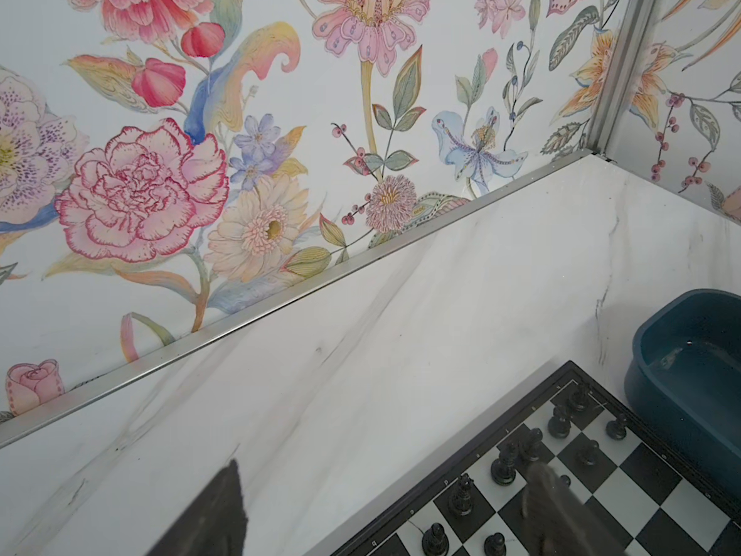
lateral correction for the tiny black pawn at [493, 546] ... right
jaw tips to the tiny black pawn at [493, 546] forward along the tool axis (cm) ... 12.2
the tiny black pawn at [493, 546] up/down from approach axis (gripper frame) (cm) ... down: 23.1
